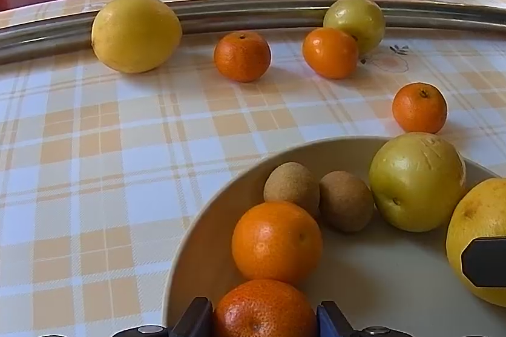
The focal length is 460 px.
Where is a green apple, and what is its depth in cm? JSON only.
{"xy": [418, 174], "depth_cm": 19.1}
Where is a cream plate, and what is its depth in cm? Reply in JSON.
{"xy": [384, 275], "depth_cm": 19.7}
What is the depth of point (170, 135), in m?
0.26
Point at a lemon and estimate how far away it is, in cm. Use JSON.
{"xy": [135, 32], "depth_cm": 26.9}
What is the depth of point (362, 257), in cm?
20.2
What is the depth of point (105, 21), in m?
0.26
